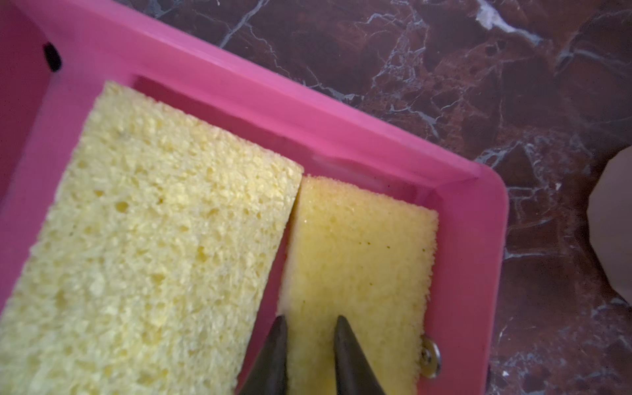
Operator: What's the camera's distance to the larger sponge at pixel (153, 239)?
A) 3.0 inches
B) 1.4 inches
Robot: A
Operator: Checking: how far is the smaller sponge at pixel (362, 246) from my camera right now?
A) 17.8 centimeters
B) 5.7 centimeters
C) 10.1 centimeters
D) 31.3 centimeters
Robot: C
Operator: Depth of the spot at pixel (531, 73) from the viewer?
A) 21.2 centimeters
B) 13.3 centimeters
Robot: A
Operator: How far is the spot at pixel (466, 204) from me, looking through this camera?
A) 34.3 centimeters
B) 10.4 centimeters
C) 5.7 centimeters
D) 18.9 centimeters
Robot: B
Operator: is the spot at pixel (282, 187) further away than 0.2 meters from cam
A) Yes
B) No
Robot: B
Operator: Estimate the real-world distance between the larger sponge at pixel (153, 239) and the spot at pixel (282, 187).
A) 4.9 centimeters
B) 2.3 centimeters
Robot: A
